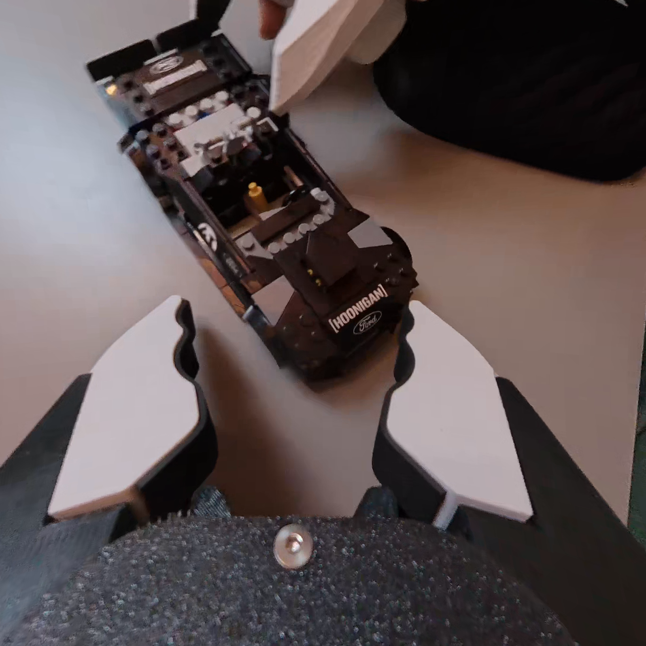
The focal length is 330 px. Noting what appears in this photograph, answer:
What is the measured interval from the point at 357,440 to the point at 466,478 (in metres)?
0.09

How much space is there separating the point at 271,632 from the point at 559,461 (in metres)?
0.06

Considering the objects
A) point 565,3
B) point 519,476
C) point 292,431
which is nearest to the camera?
point 519,476

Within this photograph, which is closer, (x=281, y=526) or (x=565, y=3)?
(x=281, y=526)

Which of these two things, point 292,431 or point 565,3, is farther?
point 565,3

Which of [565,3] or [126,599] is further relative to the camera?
[565,3]

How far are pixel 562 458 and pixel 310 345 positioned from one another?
0.08 m

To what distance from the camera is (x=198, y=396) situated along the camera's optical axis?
0.254ft

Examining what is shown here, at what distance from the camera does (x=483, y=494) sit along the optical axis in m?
0.06

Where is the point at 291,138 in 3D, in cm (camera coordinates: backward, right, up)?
(-14.6, -1.5, 8.3)

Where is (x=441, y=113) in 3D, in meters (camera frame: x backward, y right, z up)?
(-0.186, 0.064, 0.117)

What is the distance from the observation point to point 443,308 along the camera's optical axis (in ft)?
0.57

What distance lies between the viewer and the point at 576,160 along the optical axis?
0.20 metres

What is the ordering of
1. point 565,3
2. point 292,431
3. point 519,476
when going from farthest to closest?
1. point 565,3
2. point 292,431
3. point 519,476

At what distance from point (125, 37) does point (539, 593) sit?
0.27m

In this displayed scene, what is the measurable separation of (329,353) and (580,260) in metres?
0.17

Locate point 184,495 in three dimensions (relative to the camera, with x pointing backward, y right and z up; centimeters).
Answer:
(-6.8, -3.0, -3.7)

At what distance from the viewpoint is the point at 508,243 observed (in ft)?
0.63

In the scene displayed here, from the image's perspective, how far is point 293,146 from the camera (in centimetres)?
14.6

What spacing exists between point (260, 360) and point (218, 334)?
23mm

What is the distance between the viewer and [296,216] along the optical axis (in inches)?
5.48

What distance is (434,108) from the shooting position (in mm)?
185

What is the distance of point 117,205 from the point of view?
0.490ft
